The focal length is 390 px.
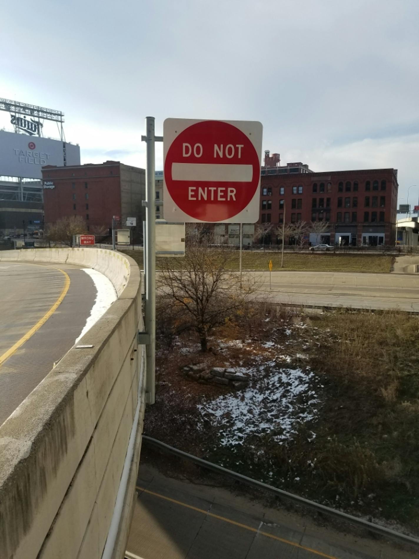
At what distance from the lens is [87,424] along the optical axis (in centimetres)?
244

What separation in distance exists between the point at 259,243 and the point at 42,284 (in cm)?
6171

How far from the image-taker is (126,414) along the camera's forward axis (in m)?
3.98

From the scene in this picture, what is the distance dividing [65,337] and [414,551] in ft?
34.4

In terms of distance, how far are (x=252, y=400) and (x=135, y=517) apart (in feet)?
21.1

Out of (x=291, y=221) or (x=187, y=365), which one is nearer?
(x=187, y=365)

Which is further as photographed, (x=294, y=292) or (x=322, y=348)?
(x=294, y=292)

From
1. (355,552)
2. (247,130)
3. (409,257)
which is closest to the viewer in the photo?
(247,130)

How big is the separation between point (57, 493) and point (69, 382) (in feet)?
1.95

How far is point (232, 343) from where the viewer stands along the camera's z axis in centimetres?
2083

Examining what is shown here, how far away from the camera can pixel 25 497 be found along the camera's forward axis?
1.53 m

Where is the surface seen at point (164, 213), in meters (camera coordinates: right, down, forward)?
(-0.43, -0.63, 3.73)

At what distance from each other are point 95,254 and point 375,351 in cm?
1536

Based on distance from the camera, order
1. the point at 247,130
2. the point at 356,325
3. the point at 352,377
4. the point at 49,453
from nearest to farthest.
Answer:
the point at 49,453, the point at 247,130, the point at 352,377, the point at 356,325

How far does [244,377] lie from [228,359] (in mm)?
2016

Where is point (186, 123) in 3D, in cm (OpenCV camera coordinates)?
(-21, -145, 365)

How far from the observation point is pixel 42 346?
594cm

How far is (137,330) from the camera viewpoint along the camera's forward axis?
4.93m

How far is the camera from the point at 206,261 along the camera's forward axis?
19609 millimetres

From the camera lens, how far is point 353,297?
25.5 metres

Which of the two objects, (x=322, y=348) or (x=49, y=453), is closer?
(x=49, y=453)

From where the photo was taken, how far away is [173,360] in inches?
762

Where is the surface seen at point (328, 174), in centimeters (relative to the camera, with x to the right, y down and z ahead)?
(2079, -1840, 6869)
